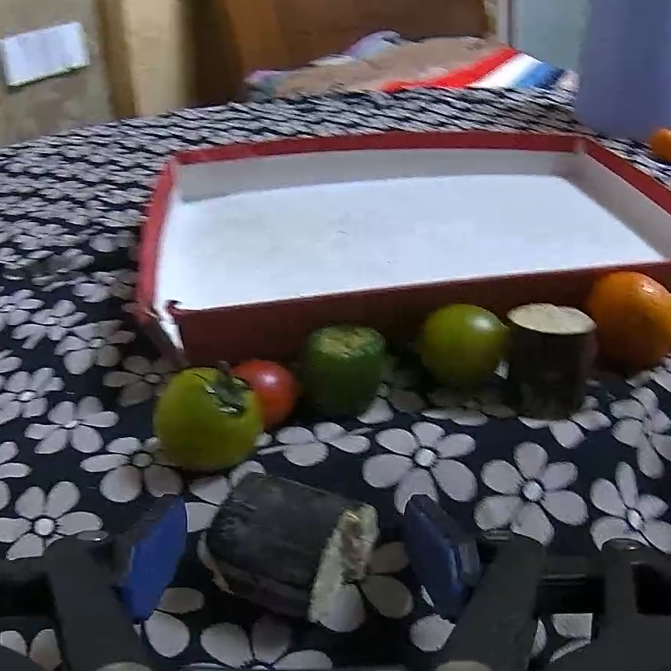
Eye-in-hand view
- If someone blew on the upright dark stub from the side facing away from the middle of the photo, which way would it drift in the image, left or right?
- left
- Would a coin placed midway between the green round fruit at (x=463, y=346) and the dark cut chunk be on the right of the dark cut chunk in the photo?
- yes
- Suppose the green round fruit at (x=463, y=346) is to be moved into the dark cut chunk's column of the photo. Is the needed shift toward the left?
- yes
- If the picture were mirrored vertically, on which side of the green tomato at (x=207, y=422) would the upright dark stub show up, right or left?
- right
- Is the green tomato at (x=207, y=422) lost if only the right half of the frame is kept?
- yes
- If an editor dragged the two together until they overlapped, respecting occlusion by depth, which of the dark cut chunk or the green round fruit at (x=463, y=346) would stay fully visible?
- the dark cut chunk
